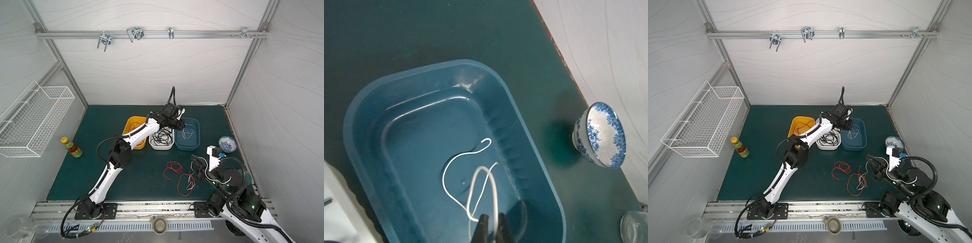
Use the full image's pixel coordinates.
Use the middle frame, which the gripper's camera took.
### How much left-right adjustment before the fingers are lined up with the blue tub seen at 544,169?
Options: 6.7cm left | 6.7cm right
6.7cm right

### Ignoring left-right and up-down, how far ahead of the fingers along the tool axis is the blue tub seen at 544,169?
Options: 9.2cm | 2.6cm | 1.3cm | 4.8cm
9.2cm

